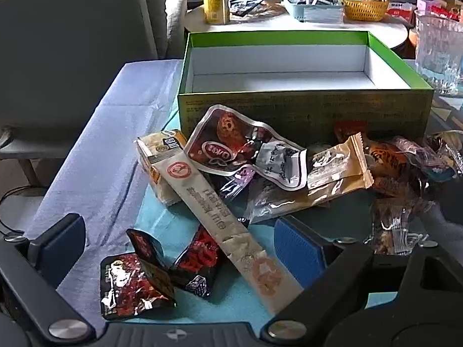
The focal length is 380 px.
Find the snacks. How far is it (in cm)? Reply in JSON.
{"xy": [277, 169], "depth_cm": 29.2}
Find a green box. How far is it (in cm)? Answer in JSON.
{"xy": [301, 111], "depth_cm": 34.8}
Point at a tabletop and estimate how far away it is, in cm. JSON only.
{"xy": [97, 119], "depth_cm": 46.8}
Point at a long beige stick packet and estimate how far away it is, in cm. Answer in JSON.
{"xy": [217, 223], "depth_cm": 25.7}
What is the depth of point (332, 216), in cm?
28.7
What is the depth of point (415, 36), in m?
0.94
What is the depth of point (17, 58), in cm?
80.0
